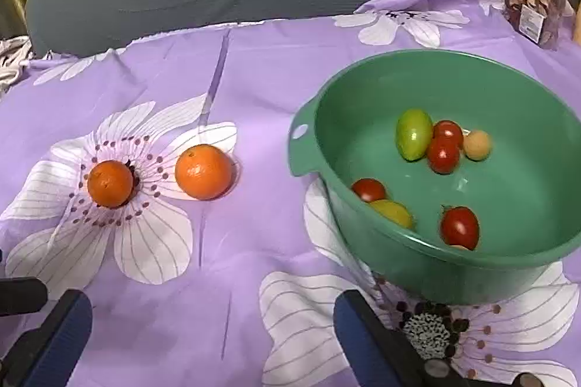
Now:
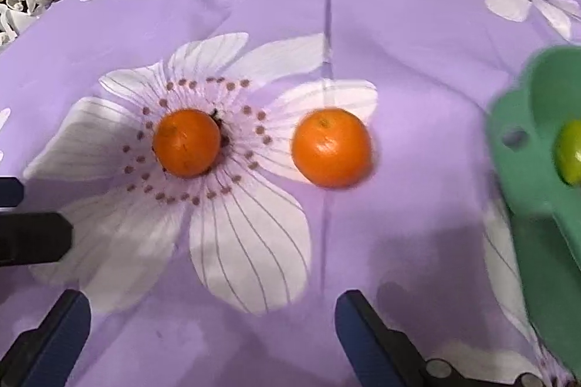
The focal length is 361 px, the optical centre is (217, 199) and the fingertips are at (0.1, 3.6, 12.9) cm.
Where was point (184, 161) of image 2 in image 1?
[107, 196]
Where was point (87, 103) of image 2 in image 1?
[42, 165]
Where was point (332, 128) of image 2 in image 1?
[195, 156]
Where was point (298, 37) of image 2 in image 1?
[189, 99]
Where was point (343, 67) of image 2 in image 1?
[217, 115]
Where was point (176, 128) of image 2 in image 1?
[100, 174]
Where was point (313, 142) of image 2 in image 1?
[185, 169]
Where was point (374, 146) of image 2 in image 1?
[236, 166]
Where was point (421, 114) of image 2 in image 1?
[270, 137]
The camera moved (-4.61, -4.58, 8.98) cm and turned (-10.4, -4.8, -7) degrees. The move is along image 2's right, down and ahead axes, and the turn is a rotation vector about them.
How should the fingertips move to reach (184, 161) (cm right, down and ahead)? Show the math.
In image 1: (107, 196)
Lens distortion: small
With the camera's turn undone = (107, 196) rotated by (10.4, 4.8, 7) degrees = (143, 119)
Parallax in y = 119 - 161 = -42 px
Pixels from centre = 119 - 199 = -80 px
Depth = (focal length * move down - pixels from centre * move ahead) / parallax = (361 * (-4.58) - (-80) * 8.98) / (-42) = (-1653.38 - (-718.4)) / (-42) = -934.98 / (-42) = 22.3 cm
Right of the camera = (x - centre x) * depth / focal length = (184 - 217) * 22.3 / 361 = -2.0 cm
Down from the camera = (y - centre y) * depth / focal length = (161 - 199) * 22.3 / 361 = -2.3 cm
From the fingertips = (right, down, depth) - fingertips = (-2.0, -2.3, 22.3) - (0.1, 3.6, 12.9) = (-2.1, -5.9, 9.4) cm
Would the fingertips close on that exact spot? no
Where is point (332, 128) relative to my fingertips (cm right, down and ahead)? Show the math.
In image 1: (195, 156)
Lens distortion: small
With the camera's turn undone = (195, 156) rotated by (10.4, 4.8, 7) degrees = (235, 87)
Parallax in x = 235 - 332 = -97 px
Pixels from centre = 235 - 217 = 18 px
Depth = (focal length * move right - pixels from centre * move ahead) / parallax = (361 * (-4.61) - 18 * 8.98) / (-97) = (-1664.21 - 161.64) / (-97) = -1825.85 / (-97) = 18.8 cm
Right of the camera: about 6.3 cm
Down from the camera: about -3.9 cm
From the fingertips = (right, down, depth) - fingertips = (6.3, -3.9, 18.8) - (0.1, 3.6, 12.9) = (6.2, -7.5, 5.9) cm
Would the fingertips close on that exact spot? no
